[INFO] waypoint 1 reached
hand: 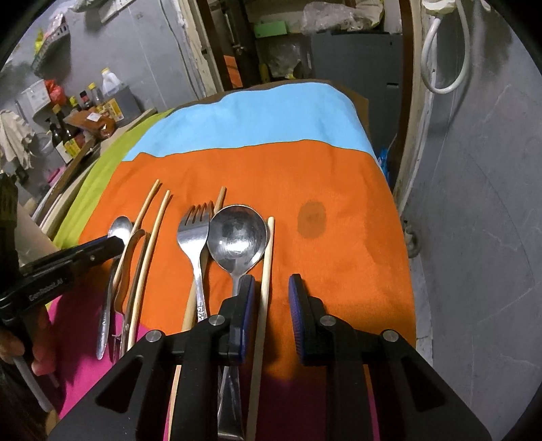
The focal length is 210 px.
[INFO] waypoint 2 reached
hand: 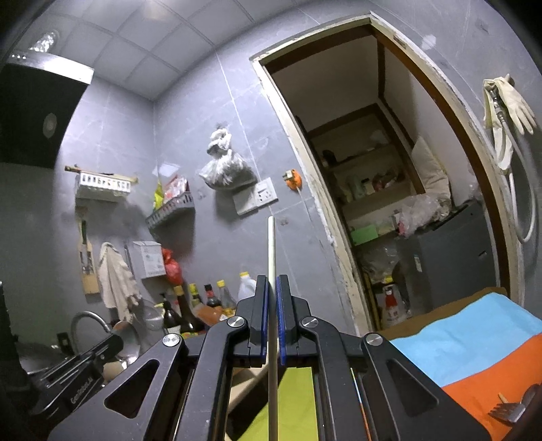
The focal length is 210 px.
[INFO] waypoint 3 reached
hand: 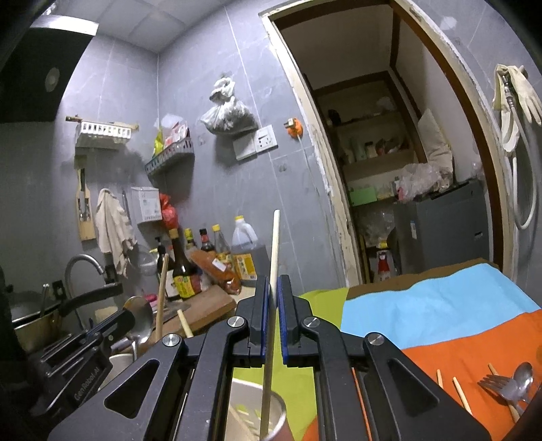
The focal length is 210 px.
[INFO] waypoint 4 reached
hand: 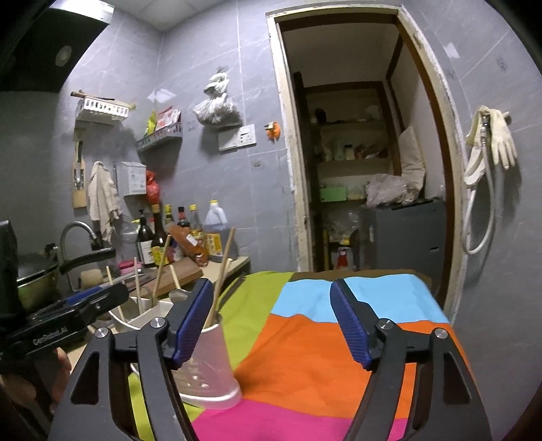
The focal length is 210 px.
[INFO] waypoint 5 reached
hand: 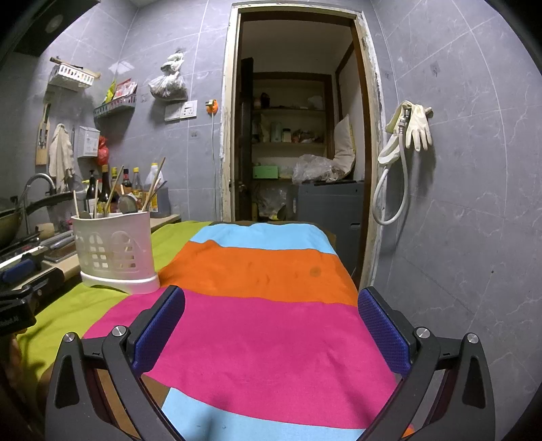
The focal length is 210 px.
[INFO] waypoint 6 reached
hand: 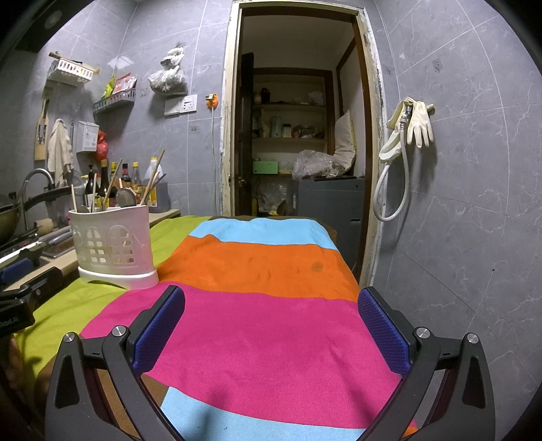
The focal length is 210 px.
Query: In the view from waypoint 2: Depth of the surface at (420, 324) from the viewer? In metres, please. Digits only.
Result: 0.320
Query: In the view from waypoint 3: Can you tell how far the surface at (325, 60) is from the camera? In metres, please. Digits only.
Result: 1.453
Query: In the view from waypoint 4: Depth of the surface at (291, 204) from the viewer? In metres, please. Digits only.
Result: 0.799
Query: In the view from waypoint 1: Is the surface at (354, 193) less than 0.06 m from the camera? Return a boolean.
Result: False
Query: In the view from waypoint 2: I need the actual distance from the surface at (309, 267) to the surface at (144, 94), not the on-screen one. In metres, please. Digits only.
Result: 1.527
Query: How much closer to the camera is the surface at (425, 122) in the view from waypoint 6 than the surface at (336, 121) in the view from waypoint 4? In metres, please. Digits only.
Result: 1.271
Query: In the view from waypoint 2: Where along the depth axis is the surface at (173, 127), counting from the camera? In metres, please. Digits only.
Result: 1.018
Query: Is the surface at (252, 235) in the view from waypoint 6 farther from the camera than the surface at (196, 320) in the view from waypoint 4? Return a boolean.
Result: True
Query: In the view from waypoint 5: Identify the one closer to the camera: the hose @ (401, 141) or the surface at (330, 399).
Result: surface at (330, 399)
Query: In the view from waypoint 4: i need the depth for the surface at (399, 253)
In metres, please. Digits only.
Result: 1.000
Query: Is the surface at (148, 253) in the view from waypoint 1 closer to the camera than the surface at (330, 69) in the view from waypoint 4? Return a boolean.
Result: True
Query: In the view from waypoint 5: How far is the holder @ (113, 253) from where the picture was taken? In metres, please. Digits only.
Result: 0.260
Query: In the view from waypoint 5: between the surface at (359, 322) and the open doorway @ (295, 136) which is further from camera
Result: open doorway @ (295, 136)
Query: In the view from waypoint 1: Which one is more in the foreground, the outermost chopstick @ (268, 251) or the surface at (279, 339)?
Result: surface at (279, 339)
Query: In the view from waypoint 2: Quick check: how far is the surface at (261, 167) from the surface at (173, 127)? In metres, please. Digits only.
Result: 0.674
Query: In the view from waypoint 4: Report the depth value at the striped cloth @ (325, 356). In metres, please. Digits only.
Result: 0.262
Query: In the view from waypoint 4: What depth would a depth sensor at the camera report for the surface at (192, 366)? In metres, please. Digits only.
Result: 0.176
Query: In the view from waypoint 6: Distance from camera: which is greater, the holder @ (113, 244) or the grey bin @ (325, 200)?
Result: grey bin
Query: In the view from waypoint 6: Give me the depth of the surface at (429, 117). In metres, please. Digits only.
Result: 0.550
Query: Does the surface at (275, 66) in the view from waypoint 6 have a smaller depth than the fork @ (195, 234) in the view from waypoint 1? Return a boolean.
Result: False
